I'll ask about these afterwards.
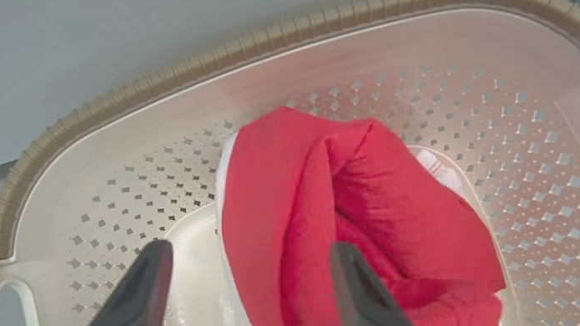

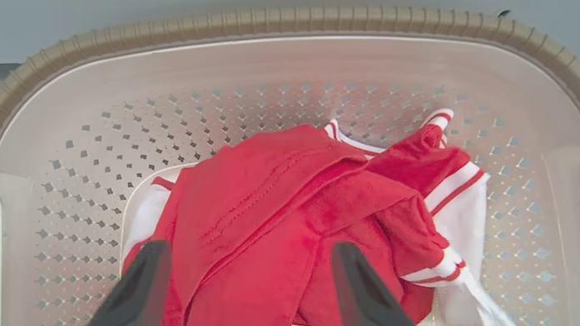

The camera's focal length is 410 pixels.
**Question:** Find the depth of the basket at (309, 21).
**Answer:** 18.2 centimeters.

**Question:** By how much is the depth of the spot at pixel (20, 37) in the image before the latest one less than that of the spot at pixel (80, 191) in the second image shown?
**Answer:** 5.0 centimeters.

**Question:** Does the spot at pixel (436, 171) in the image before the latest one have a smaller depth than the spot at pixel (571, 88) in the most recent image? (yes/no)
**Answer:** No.

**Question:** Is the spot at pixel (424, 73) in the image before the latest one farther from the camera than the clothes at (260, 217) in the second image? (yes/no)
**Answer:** Yes.

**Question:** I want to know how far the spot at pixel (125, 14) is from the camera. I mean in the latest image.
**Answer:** 22.6 centimeters.

